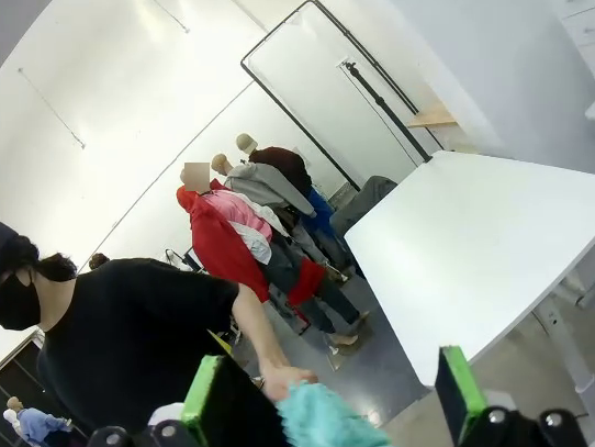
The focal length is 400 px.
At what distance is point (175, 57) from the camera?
414.0 centimetres

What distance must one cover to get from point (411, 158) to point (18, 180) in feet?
16.219

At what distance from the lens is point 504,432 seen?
81 millimetres

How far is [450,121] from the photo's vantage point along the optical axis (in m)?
1.906

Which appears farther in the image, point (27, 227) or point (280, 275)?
point (27, 227)

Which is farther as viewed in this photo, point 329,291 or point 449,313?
point 329,291

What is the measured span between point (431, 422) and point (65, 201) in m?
4.943

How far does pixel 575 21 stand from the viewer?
2.836ft

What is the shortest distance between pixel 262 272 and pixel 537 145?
1.709 meters

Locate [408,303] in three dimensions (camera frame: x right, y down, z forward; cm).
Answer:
(27.2, 19.5, 92.2)

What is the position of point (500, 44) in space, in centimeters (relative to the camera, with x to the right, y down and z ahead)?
(70.8, -65.0, 117.7)

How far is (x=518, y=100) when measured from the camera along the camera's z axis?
1.235 m

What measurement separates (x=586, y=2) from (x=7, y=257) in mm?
1519

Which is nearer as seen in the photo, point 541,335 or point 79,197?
point 541,335

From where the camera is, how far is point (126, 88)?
13.810 ft

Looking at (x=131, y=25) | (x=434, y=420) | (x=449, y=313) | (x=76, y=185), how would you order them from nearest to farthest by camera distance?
(x=449, y=313)
(x=434, y=420)
(x=131, y=25)
(x=76, y=185)

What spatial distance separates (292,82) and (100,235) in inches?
128.54

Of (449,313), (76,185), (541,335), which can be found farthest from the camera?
(76,185)

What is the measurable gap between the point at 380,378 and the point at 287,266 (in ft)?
2.948

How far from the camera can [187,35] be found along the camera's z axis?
13.317 feet

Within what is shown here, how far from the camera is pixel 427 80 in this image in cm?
146.4

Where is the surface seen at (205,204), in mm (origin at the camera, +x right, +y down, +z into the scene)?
(-565, -118, 2387)

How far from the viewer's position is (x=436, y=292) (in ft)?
2.854
